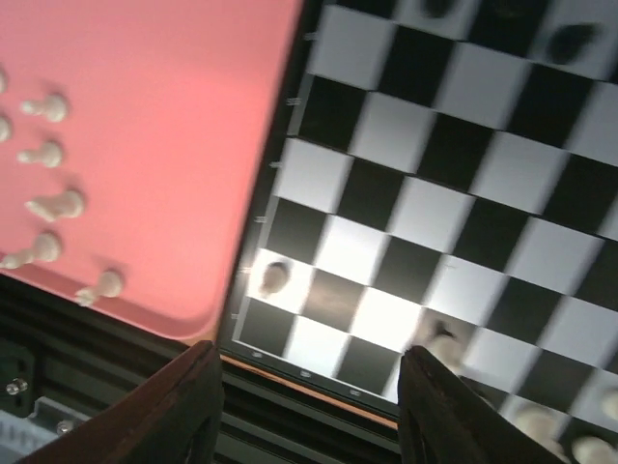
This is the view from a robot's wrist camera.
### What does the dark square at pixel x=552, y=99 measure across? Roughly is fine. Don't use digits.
Three centimetres.

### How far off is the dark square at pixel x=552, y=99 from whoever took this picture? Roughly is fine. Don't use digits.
Seventeen centimetres.

